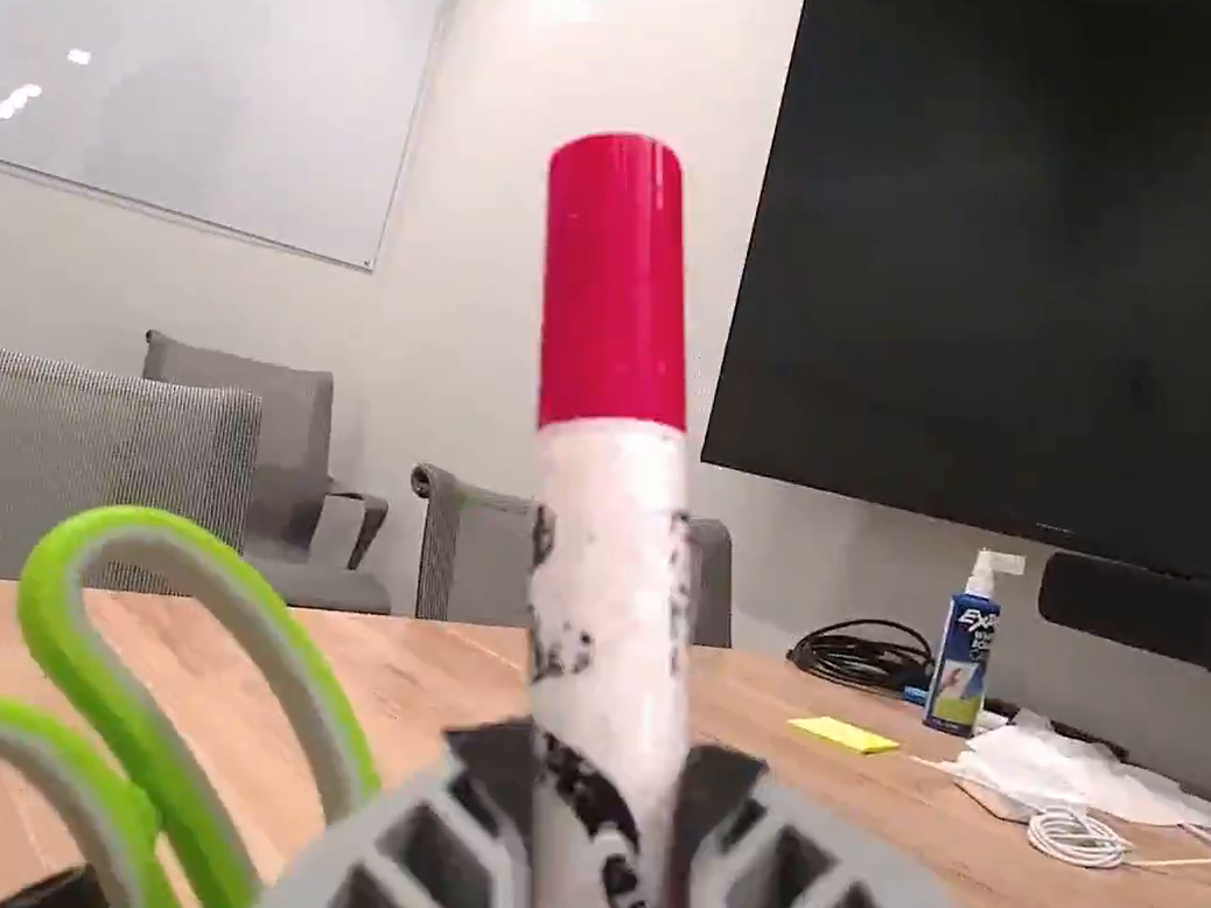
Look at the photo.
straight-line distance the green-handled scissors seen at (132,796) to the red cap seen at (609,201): 0.100 m
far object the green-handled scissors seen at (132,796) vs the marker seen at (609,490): the green-handled scissors
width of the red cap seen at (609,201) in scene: 0.015 m
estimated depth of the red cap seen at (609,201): 0.124 m
